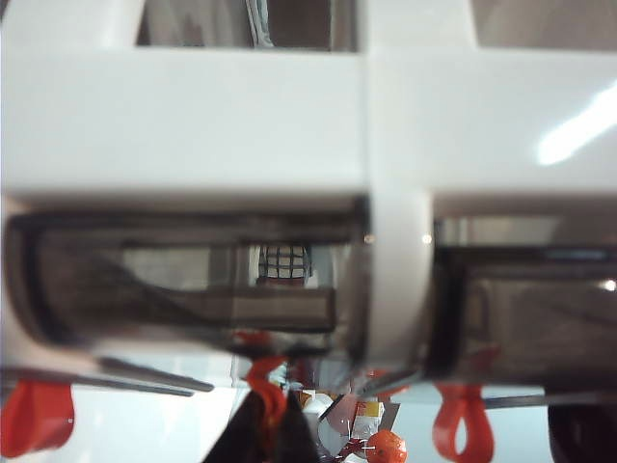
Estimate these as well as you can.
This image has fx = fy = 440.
distance from camera to the surface at x=307, y=106? I need it in mm.
69 millimetres

Estimate the camera's range to the surface at x=599, y=122. I need it in mm.
67 millimetres

How far are the surface at x=468, y=144 and the surface at x=41, y=166 from each other? I need it in mm.
65 millimetres

What's the z-distance of the surface at x=41, y=166 from the camera? I need it in mm.
68 millimetres

Distance from camera to the surface at x=554, y=229: does it exceed 100 millimetres?
no

Camera distance of the surface at x=468, y=144? I need it in mm.
67 millimetres

Can you estimate how far the surface at x=307, y=106 is from the surface at x=554, y=229? I need it in mm.
44 millimetres

How far off is the surface at x=318, y=69 from whoever took this picture? I need it in mm.
69 millimetres

